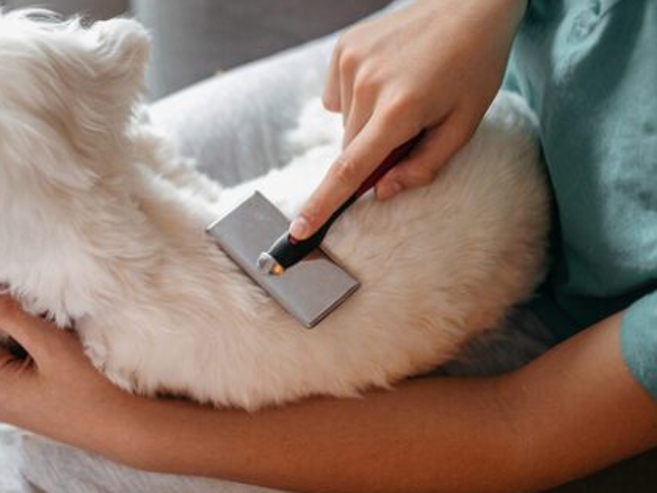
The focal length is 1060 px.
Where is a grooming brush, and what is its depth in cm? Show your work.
Position in the image: (292, 255)
Edges: (246, 273), (421, 135)
Apparent span = √((421 - 246)² + (273 - 135)²) = 223 px
Actual span ≈ 13.1 cm
Depth = focal length × actual span / apparent span = 1060 × 13.1 / 223 = 62.3 cm
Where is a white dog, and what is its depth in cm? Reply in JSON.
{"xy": [140, 214], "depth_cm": 65.1}
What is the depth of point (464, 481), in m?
0.629
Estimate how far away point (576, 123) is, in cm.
60.9
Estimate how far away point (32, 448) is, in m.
0.685
